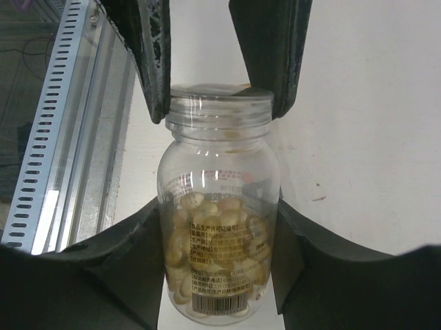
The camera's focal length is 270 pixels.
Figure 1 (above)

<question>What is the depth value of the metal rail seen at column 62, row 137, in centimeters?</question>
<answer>The camera's distance to the metal rail seen at column 62, row 137 comes out to 34.1 centimetres.</answer>
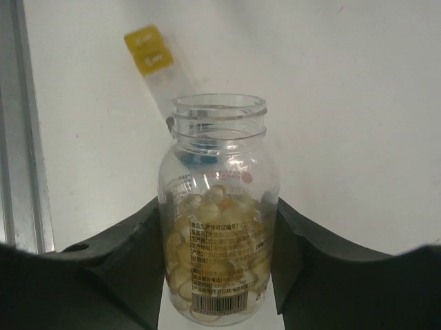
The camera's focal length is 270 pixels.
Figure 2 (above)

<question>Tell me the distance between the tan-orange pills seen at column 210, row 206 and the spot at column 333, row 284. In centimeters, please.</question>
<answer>Between the tan-orange pills seen at column 210, row 206 and the spot at column 333, row 284, the distance is 4.6 centimetres.</answer>
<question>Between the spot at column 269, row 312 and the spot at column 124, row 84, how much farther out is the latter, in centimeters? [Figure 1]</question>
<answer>Along the optical axis, the spot at column 124, row 84 is offset behind the spot at column 269, row 312 by 9.0 centimetres.</answer>
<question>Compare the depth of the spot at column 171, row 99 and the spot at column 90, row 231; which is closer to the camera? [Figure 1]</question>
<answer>Weighing the spot at column 171, row 99 against the spot at column 90, row 231 for camera distance, the nearer is the spot at column 171, row 99.</answer>
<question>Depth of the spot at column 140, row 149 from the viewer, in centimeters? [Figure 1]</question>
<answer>The distance from the camera to the spot at column 140, row 149 is 32.8 centimetres.</answer>
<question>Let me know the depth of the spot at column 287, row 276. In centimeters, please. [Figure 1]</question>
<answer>The image puts the spot at column 287, row 276 at a depth of 9.8 centimetres.</answer>
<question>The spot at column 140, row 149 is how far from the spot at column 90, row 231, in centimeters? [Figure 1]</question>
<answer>Measured in 3D, the distance from the spot at column 90, row 231 to the spot at column 140, row 149 is 11.0 centimetres.</answer>
